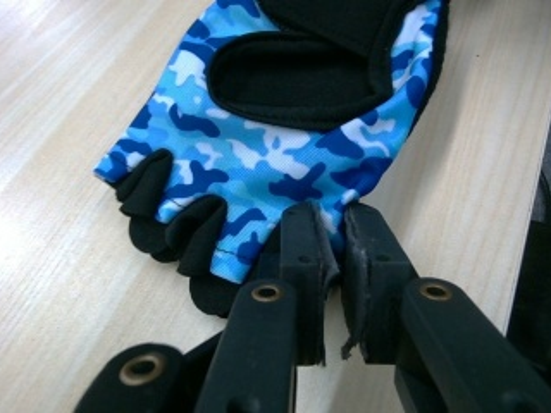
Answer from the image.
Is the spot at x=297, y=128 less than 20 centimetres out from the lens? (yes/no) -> yes
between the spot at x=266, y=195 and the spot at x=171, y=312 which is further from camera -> the spot at x=171, y=312
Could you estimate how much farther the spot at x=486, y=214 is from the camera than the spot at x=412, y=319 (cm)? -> 5.2 centimetres
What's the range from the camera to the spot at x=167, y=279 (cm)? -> 12.8 centimetres
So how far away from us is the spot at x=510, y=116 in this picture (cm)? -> 12.9 centimetres
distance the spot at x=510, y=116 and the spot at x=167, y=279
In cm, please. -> 13.3 centimetres
